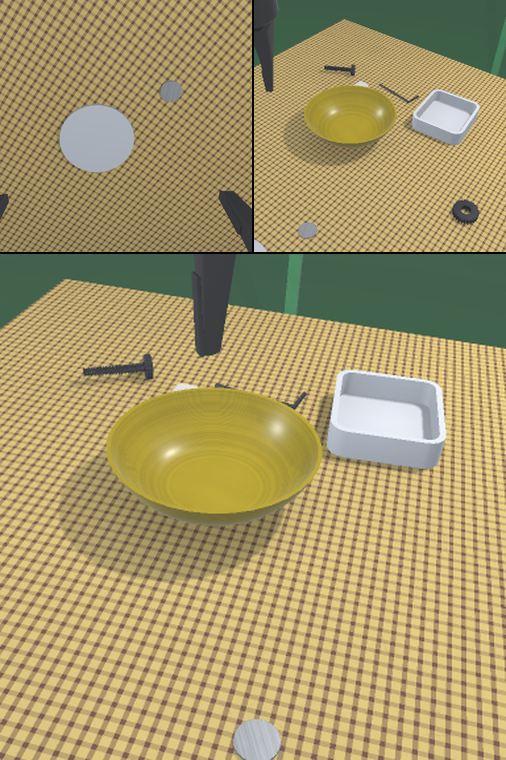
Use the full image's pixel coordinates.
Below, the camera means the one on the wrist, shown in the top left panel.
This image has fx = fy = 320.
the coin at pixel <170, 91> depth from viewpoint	37 cm
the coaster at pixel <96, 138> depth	38 cm
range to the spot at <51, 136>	38 cm
